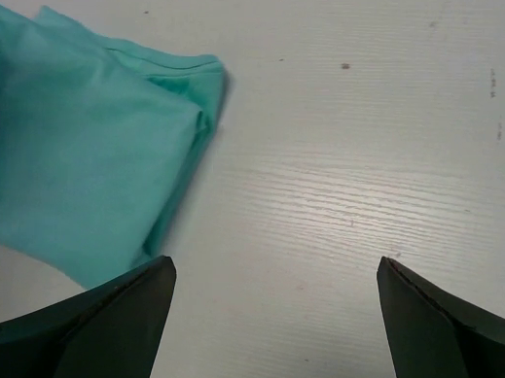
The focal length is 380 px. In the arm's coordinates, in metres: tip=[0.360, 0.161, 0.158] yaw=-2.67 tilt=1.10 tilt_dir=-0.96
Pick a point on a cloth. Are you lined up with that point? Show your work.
Cloth: pixel (94, 136)
Going straight down, the gripper lands at: (332, 283)
Error right in the image ≈ -0.201 m
Error up in the image ≈ 0.125 m
Image right, in the arm's axes = (cos(yaw), sin(yaw)) = (cos(-2.67), sin(-2.67)) = (-0.891, -0.454)
Image up, in the arm's axes = (-sin(yaw), cos(yaw)) = (0.454, -0.891)
Move = error right * image right + error up * image up = -0.201 * (-0.891, -0.454) + 0.125 * (0.454, -0.891) = (0.236, -0.020) m
Goal = tip + move = (0.360, 0.161) + (0.236, -0.020) = (0.596, 0.141) m
Distance to move = sqrt(0.236^2 + (-0.020)^2) = 0.237 m
Lined up (within 0.02 m)? 0.237 >= 0.02, so no
